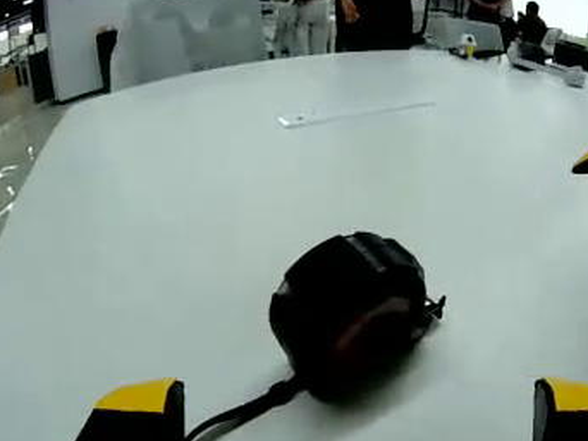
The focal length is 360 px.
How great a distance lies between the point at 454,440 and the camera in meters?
0.16

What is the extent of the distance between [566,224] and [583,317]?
0.14 metres

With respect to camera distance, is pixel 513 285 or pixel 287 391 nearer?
pixel 287 391

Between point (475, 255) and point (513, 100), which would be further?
point (513, 100)

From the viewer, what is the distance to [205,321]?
0.829 feet

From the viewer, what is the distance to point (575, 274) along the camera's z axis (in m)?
0.25

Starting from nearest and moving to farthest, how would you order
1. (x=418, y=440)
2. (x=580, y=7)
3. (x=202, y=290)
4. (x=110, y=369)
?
(x=418, y=440)
(x=110, y=369)
(x=202, y=290)
(x=580, y=7)

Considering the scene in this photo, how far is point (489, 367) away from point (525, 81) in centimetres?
103.9

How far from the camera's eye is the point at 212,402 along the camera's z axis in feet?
0.65

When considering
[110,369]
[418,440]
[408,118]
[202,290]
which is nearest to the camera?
[418,440]

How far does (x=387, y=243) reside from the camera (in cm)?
18.6

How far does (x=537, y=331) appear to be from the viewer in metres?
0.21

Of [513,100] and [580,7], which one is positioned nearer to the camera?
[513,100]

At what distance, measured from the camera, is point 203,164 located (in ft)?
1.52

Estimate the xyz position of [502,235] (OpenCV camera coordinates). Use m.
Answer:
(0.195, 0.014, 0.302)

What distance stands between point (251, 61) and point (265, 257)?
3.162ft

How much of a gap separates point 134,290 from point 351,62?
0.93 metres

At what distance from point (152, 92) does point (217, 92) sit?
8.66 inches

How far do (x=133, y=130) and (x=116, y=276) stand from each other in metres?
0.41

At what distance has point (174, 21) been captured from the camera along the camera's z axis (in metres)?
0.98

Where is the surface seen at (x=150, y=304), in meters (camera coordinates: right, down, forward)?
(-0.116, 0.064, 0.269)

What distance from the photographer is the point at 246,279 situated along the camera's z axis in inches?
11.24

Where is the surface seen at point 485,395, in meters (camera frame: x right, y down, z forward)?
(0.110, 0.107, 0.179)
